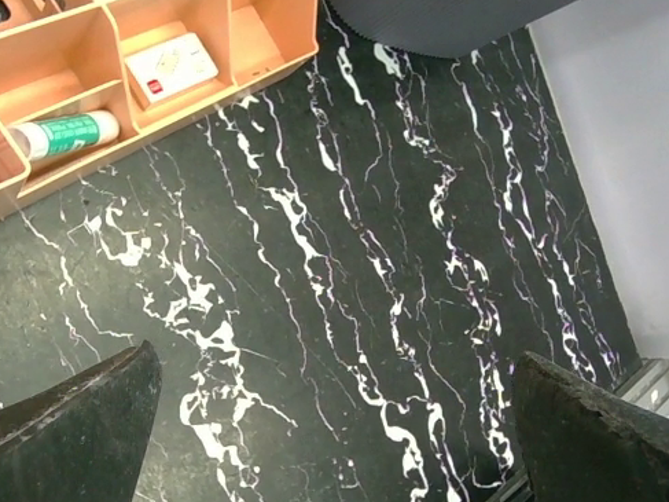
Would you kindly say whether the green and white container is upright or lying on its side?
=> Lying on its side.
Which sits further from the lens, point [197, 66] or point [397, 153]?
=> point [397, 153]
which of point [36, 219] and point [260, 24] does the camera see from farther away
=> point [260, 24]
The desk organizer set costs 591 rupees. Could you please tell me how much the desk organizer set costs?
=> 591 rupees.
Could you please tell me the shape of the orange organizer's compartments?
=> The compartments are roughly rectangular.
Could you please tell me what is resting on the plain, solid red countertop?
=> The surface is actually dark with white veins rather than plain red, and an orange organizer is resting on it.
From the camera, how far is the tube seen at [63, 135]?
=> approximately 32.1 centimetres
